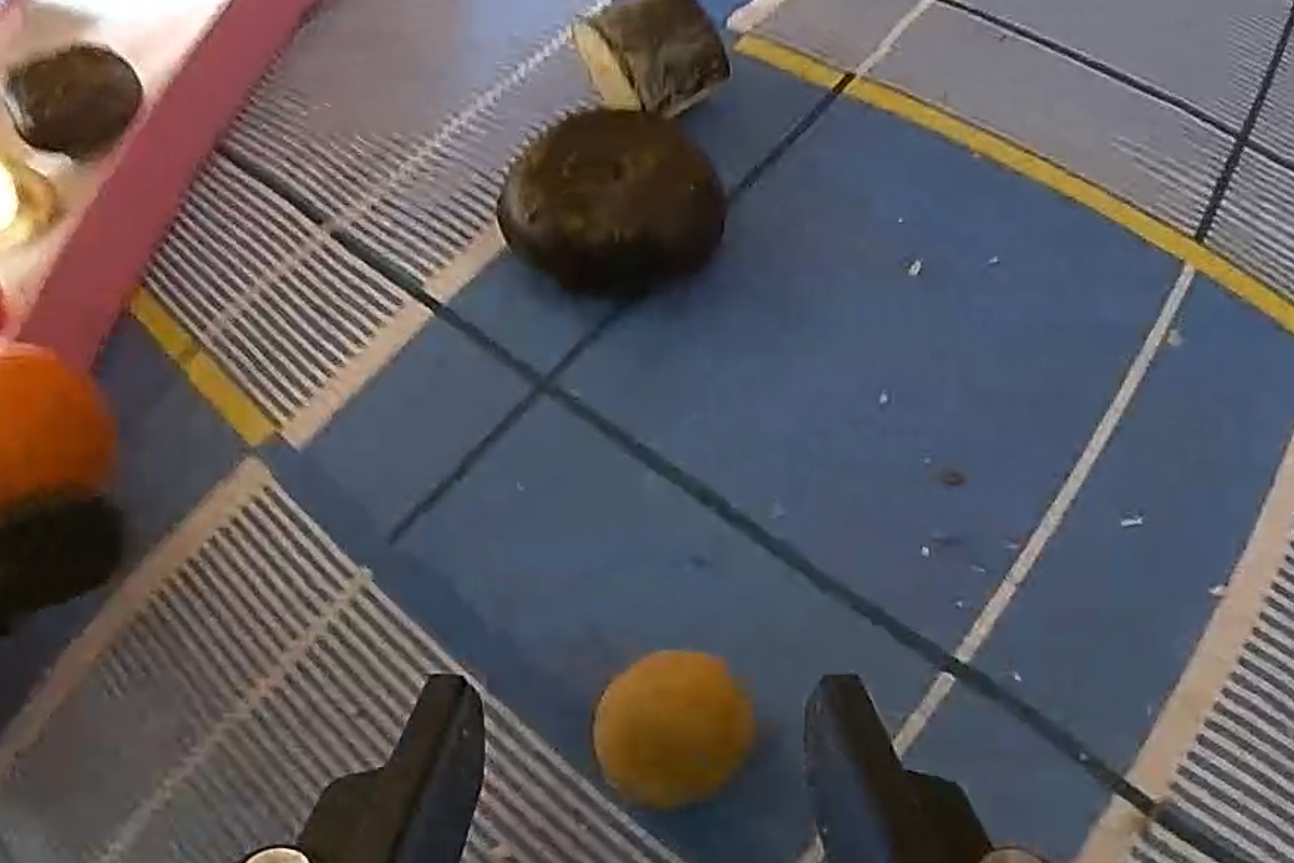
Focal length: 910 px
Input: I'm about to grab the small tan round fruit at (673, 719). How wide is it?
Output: about 0.9 inches
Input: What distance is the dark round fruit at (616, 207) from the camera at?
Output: about 6.8 inches
